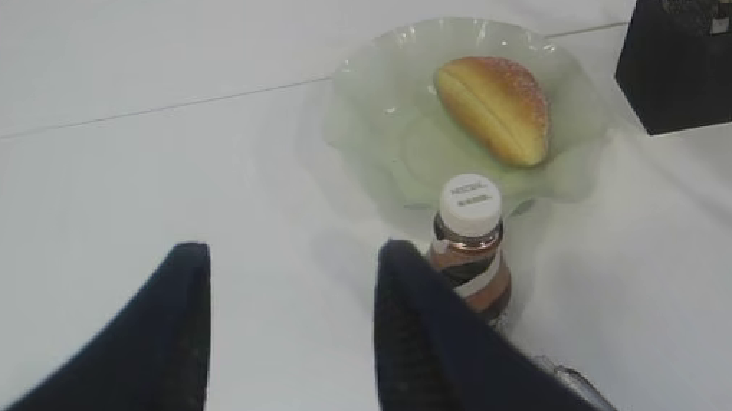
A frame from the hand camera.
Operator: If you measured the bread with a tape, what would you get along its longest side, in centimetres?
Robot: Probably 10.3 cm.
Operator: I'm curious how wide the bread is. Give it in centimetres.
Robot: 6.6 cm
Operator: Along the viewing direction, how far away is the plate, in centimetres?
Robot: Roughly 61.7 cm.
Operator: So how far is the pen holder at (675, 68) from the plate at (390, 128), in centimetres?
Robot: Around 22.1 cm.
